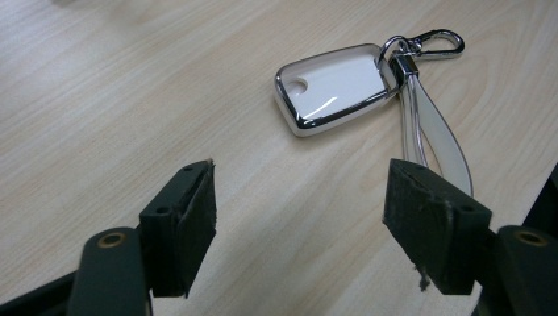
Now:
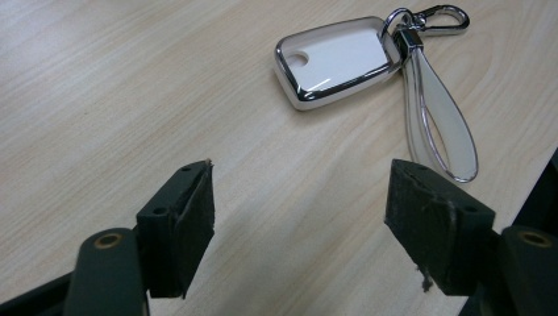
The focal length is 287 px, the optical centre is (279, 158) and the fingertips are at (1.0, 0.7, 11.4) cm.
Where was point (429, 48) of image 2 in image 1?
[425, 72]
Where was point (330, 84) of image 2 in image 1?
[329, 112]
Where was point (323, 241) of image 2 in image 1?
[323, 266]
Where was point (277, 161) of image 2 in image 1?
[277, 187]
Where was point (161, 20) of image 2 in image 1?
[165, 47]
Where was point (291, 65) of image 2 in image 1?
[290, 92]
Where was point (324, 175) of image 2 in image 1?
[323, 201]
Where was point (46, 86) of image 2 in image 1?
[56, 114]
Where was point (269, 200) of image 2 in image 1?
[270, 226]
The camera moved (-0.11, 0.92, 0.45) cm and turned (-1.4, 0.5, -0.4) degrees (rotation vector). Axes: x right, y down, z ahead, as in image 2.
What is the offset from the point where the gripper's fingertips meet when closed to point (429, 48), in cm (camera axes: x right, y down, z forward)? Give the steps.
In image 1: (425, 72)
Lens distortion: small
Corrected for the turn = (425, 72) rotated by (1.4, -0.5, 0.4) degrees = (424, 66)
Disparity in y = 66 - 48 = 18 px
Pixels from centre = 66 - 158 = -92 px
Depth = (focal length × move down - pixels from centre × move ahead) / disparity = (287 × 0.92 - (-92) × 0.45) / 18 = (264.04 - (-41.4)) / 18 = 305.44 / 18 = 17.0 cm
Right of the camera = (x - centre x) × depth / focal length = (429 - 279) × 17.0 / 287 = 8.9 cm
Down from the camera = (y - centre y) × depth / focal length = (48 - 158) × 17.0 / 287 = -6.5 cm
From the fingertips = (right, down, depth) - fingertips = (8.9, -6.5, 17.0) - (1.0, 0.7, 11.4) = (7.9, -7.2, 5.6) cm
If I closed now, would that point be between the fingertips? no
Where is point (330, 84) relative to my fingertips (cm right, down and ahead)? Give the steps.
In image 1: (329, 112)
Lens distortion: small
Corrected for the turn = (329, 112) rotated by (1.4, -0.5, 0.4) degrees = (327, 105)
Disparity in y = 105 - 84 = 21 px
Pixels from centre = 105 - 158 = -53 px
Depth = (focal length × move down - pixels from centre × move ahead) / disparity = (287 × 0.92 - (-53) × 0.45) / 21 = (264.04 - (-23.85)) / 21 = 287.89 / 21 = 13.7 cm
Right of the camera = (x - centre x) × depth / focal length = (330 - 279) × 13.7 / 287 = 2.4 cm
Down from the camera = (y - centre y) × depth / focal length = (84 - 158) × 13.7 / 287 = -3.5 cm
From the fingertips = (right, down, depth) - fingertips = (2.4, -3.5, 13.7) - (1.0, 0.7, 11.4) = (1.4, -4.2, 2.3) cm
If I closed now, would that point be between the fingertips? no
